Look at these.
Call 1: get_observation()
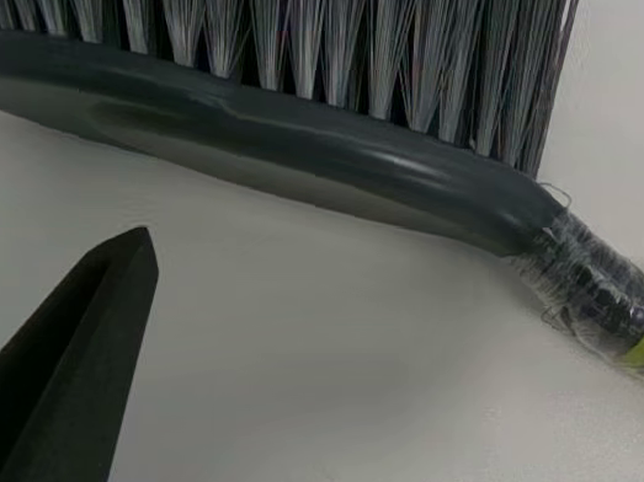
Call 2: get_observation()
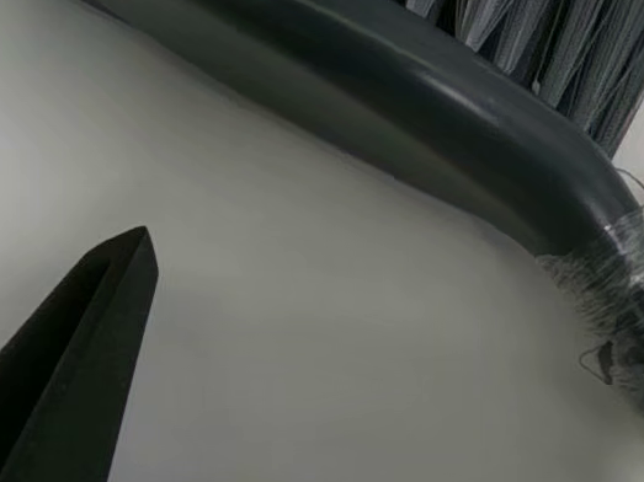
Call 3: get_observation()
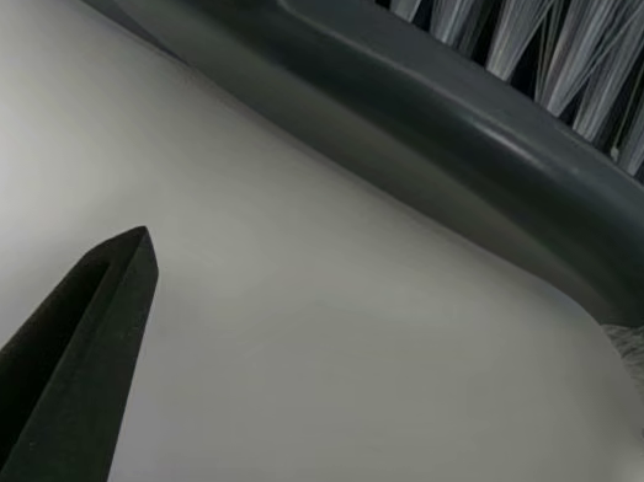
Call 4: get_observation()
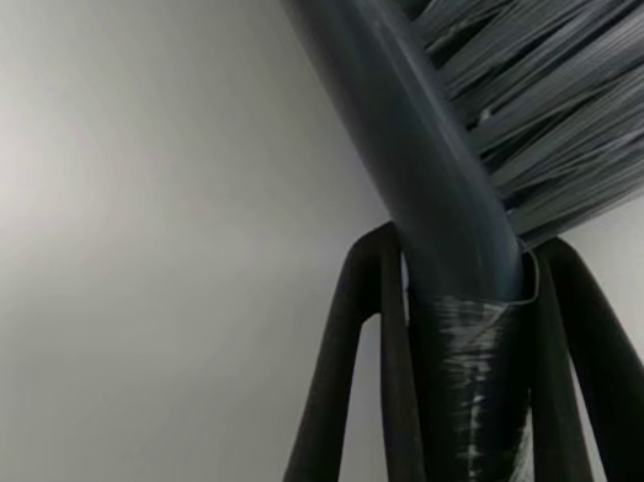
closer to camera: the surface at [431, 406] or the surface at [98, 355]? The surface at [431, 406] is nearer the lens.
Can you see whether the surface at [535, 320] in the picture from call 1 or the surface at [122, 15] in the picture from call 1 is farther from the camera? The surface at [535, 320] in the picture from call 1, it's more distant.
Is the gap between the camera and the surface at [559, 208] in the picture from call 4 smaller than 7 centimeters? no
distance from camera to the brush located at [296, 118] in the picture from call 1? Looks like 15.9 centimeters.
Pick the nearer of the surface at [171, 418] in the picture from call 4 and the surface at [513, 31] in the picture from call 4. The surface at [513, 31] in the picture from call 4.
